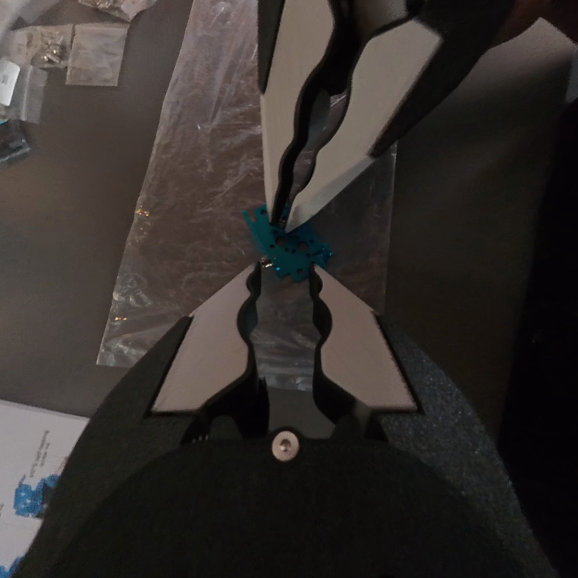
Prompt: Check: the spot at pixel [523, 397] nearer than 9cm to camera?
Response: no

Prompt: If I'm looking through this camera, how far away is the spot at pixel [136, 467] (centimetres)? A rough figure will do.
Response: 5cm

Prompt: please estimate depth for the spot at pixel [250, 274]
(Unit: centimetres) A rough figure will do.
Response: 12cm

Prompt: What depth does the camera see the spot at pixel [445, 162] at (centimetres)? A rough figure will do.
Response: 17cm

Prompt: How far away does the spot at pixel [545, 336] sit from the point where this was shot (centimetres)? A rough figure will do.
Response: 14cm

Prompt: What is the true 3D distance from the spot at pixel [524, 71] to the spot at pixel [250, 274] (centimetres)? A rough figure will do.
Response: 26cm

